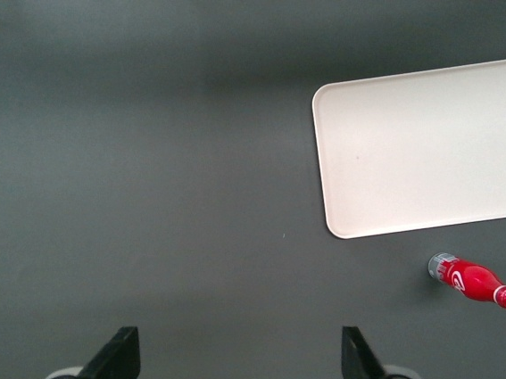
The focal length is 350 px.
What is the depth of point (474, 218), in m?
0.601
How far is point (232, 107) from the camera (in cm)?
59.1
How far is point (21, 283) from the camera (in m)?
0.618
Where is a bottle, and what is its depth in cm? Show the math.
Location: (471, 278)
Edges: (469, 297), (484, 267)
Size in pixels = sqrt((484 - 469)^2 + (297 - 267)^2) = 34 px
True size: about 5.0 cm
Distance = focal length * true size / size in pixels = 350 * 5.0 / 34 = 51.5 cm
